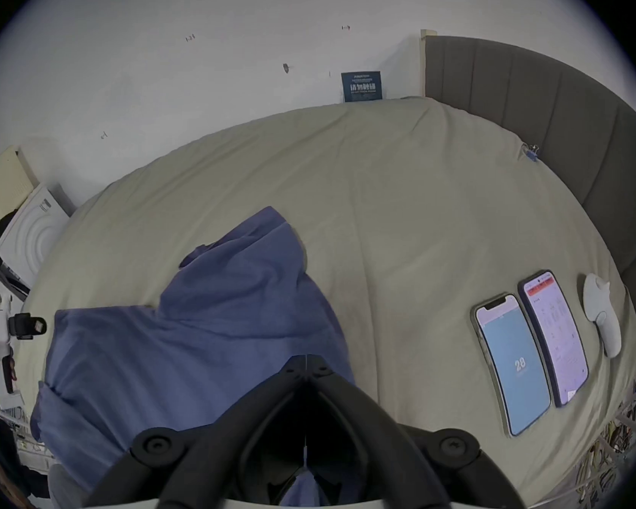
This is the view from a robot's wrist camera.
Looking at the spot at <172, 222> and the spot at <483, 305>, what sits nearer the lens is the spot at <483, 305>.
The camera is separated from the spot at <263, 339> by 20.1 centimeters.
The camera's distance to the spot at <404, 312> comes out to 20.4 centimeters.
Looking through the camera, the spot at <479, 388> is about 14.2 centimeters away.
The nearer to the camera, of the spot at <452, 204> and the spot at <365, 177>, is the spot at <452, 204>.
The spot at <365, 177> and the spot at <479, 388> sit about 33.4 centimeters from each other.
